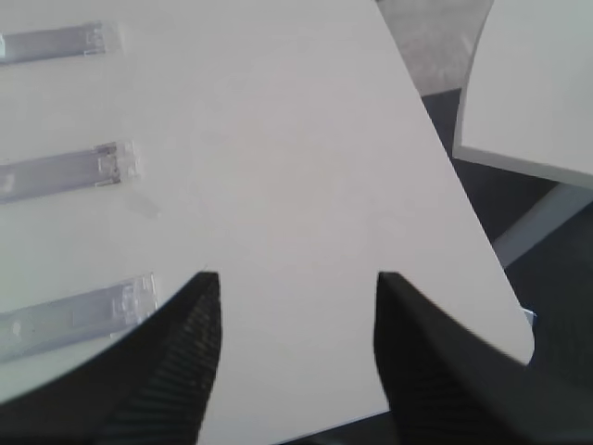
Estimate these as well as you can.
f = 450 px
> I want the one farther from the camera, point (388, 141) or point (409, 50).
Point (409, 50).
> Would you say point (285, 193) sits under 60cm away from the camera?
Yes.
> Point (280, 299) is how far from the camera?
About 34.3cm.
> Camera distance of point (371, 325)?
About 34.1cm.
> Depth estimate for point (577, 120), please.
About 53.0cm.
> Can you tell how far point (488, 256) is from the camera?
About 37.5cm.
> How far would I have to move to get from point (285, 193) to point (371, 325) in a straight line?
About 12.9cm.
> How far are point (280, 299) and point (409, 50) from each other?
About 134.9cm.
